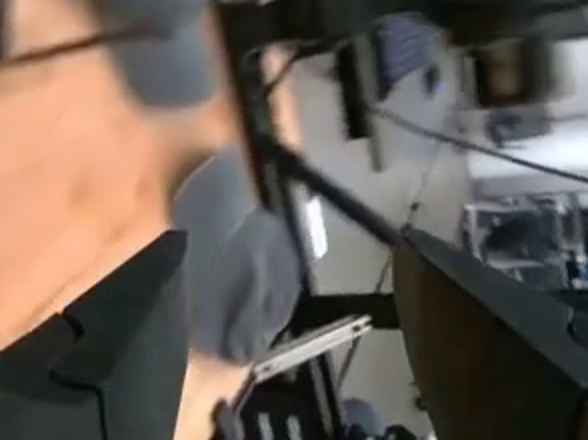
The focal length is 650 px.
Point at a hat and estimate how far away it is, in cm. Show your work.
Position in the image: (245, 255)
Edge pixels: (223, 151), (254, 361)
Size in the image = √((254 - 223)² + (361 - 151)²) = 212 px
Actual size ≈ 20.6 cm
Distance from the camera = focal length × actual size / size in the image = 650 × 20.6 / 212 = 63.2 cm
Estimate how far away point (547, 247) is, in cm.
519.8
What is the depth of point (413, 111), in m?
1.362
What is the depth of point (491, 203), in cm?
541.1
